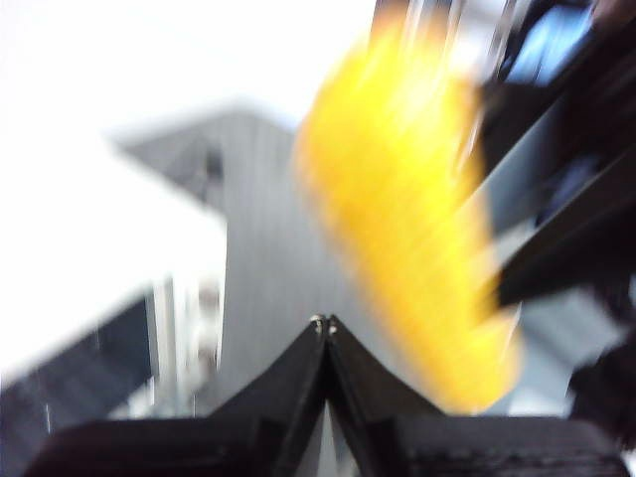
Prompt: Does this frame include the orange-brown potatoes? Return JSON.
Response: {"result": false}

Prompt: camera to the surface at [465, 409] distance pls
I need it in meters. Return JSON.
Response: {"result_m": 0.174}

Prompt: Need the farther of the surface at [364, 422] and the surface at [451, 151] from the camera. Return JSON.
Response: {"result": "surface at [451, 151]"}

